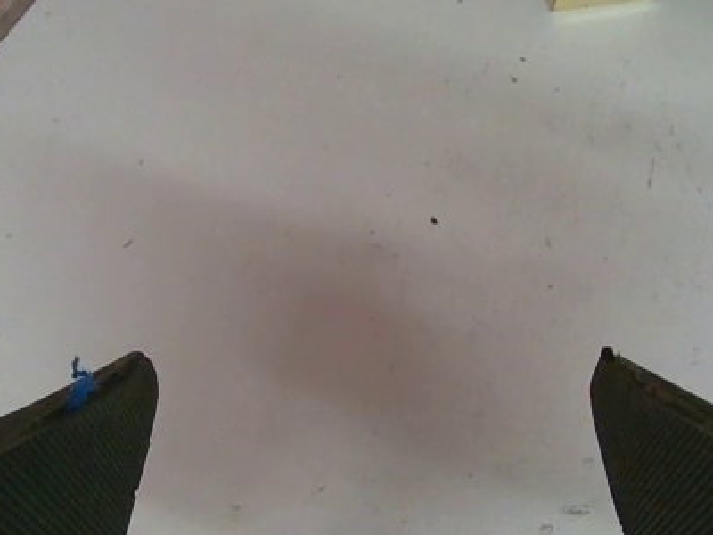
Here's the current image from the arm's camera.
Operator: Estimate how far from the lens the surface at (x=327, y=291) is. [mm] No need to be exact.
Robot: 247
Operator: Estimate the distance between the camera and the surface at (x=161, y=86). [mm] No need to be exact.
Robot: 289
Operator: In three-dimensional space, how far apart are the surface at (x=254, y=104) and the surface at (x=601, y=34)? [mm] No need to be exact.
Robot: 156
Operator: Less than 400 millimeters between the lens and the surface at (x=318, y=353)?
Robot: Yes.
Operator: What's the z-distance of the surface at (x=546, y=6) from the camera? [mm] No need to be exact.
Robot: 315
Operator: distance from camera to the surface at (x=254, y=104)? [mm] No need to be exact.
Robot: 286
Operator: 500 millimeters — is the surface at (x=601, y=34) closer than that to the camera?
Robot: Yes.
